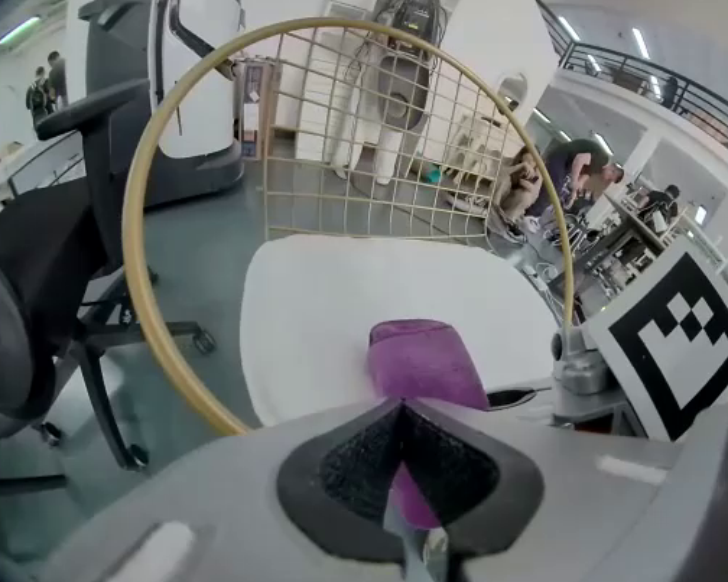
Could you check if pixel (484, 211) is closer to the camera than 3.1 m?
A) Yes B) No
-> A
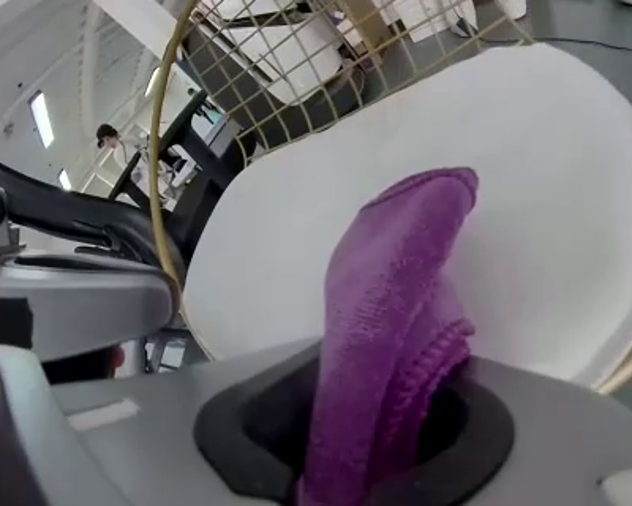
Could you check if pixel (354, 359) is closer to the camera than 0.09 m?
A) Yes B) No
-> A
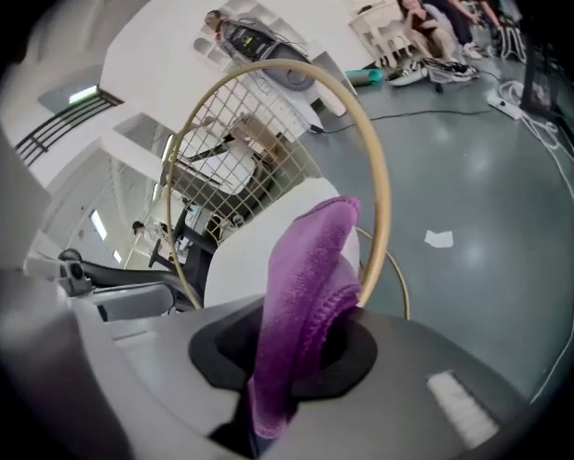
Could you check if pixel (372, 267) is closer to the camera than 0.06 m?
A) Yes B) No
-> B
